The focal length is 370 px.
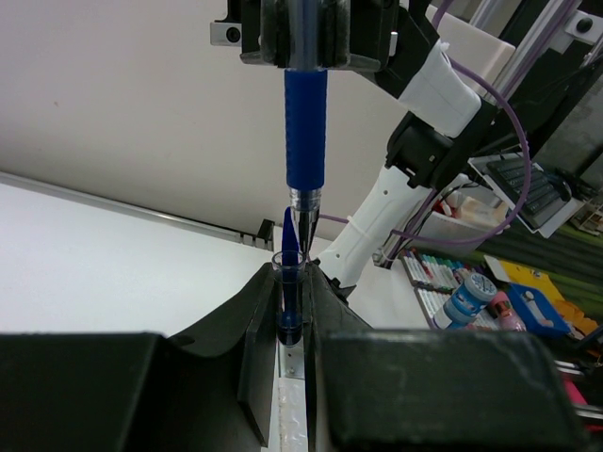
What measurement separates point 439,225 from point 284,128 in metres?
0.49

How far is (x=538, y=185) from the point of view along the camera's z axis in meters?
0.78

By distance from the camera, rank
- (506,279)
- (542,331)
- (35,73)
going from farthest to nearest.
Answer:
(506,279) → (542,331) → (35,73)

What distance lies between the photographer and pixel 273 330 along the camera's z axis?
12.9cm

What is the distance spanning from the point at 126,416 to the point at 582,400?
41.94 inches

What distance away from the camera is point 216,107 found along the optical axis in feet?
2.41

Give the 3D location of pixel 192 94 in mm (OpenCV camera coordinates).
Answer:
(-219, -256, 715)

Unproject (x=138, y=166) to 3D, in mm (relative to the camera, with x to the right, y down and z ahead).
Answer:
(-359, -130, 794)

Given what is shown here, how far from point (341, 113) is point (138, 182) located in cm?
46.9

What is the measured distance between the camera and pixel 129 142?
76.0 centimetres

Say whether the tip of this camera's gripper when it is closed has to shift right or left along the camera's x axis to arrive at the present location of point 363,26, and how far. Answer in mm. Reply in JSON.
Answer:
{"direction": "right", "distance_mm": 28}

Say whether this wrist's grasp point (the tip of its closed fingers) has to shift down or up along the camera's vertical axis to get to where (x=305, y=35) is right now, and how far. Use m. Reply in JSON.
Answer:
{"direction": "up", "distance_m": 0.061}

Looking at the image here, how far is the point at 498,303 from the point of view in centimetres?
93.6

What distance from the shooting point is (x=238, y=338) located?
0.07m

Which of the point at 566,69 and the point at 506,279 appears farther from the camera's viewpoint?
the point at 506,279

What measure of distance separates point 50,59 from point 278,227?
0.56 meters

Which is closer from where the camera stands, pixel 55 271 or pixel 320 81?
pixel 320 81

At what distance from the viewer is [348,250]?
21.83 inches

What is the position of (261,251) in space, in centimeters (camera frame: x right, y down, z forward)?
(-9.8, 5.7, 82.9)

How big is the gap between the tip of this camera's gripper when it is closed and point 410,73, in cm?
21.6

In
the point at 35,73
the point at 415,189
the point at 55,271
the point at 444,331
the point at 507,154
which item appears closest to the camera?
the point at 444,331

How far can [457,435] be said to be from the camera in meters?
0.03

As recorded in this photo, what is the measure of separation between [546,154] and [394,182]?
387.8cm

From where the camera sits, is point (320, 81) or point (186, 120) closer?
point (320, 81)

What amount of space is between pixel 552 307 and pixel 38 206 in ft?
8.88

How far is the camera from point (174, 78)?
2.276 ft

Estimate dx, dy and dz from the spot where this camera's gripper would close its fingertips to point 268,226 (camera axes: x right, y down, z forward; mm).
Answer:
(-83, -18, 769)
